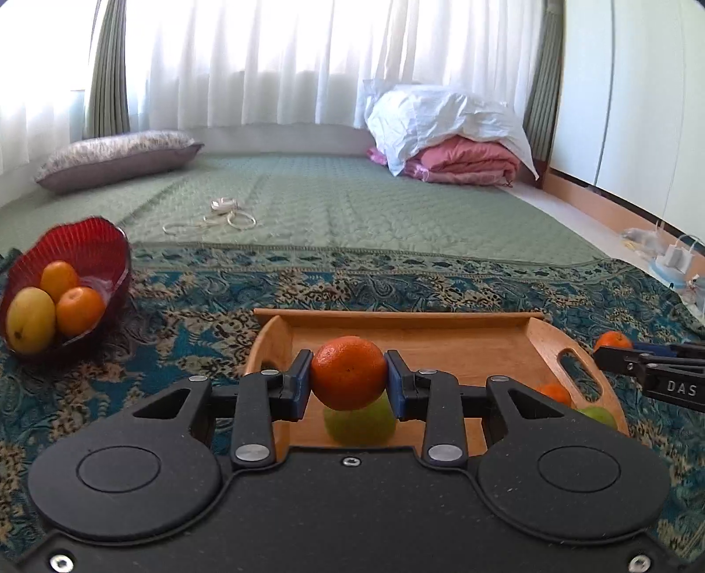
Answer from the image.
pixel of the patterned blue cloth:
column 397, row 281
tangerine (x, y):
column 347, row 373
